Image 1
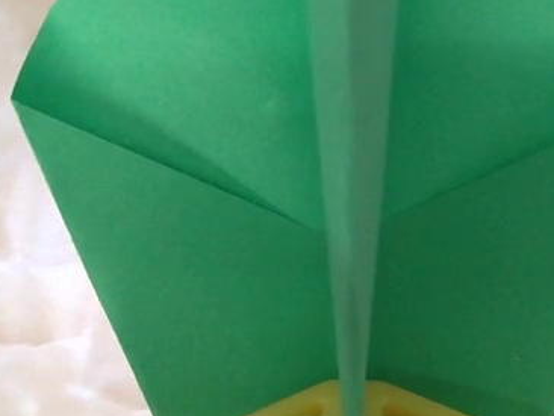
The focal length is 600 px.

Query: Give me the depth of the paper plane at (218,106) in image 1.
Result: Roughly 10.5 centimetres.
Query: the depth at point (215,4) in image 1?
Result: Somewhere near 10.9 centimetres.
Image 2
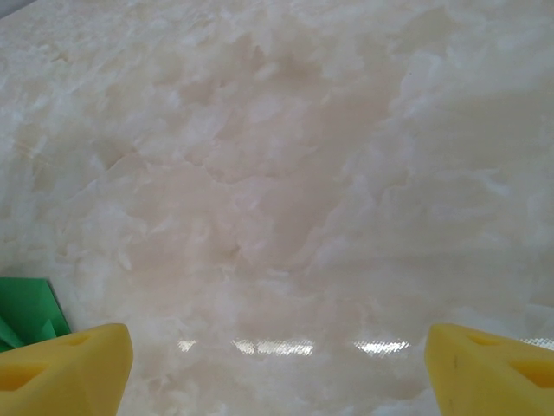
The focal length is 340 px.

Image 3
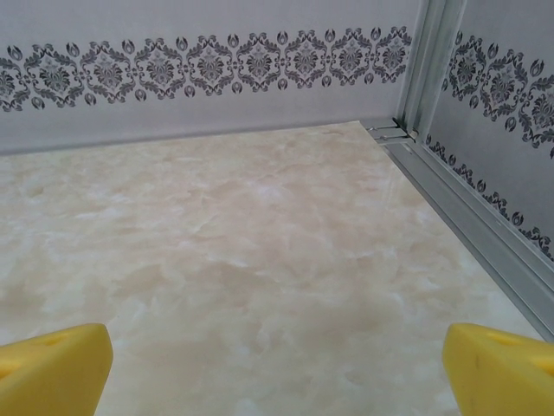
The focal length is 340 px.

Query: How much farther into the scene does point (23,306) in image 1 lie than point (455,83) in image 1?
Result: Approximately 7.0 centimetres.
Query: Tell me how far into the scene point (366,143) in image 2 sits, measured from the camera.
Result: Around 20.0 centimetres.
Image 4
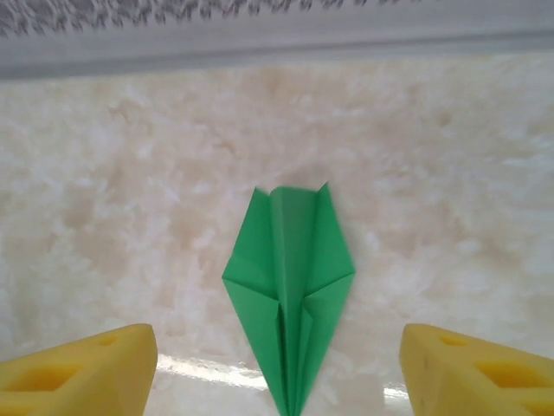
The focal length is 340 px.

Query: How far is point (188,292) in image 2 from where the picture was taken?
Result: The camera is 21.4 centimetres from point (188,292) in image 2.
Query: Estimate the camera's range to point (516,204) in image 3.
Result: Depth: 37.0 centimetres.
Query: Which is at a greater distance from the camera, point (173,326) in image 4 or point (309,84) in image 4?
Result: Point (309,84) in image 4 is more distant.
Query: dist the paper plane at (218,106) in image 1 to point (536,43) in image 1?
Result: About 5.6 centimetres, straight-line.
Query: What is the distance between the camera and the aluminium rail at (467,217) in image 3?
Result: Roughly 33.9 centimetres from the viewpoint.
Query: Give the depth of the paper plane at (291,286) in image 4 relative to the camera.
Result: I'd estimate 27.9 centimetres.
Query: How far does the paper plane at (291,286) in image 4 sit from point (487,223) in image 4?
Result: Close to 17.8 centimetres.
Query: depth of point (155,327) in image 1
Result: Looks like 10.4 centimetres.
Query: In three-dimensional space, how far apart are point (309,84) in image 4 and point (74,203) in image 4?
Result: roughly 28.8 centimetres
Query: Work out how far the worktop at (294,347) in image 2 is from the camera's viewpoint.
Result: It's roughly 18.0 centimetres from the lens.
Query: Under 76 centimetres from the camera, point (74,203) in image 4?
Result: Yes.
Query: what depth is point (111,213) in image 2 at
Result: Estimated at 25.8 centimetres.
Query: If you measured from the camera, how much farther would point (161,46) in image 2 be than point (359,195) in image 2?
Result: Around 10.1 centimetres, I think.
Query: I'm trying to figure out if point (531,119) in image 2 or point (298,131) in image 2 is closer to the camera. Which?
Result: It's point (531,119) in image 2.
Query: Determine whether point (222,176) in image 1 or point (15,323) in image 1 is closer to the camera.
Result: That would be point (222,176) in image 1.
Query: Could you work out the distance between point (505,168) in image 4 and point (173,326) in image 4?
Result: Roughly 33.1 centimetres in a straight line.
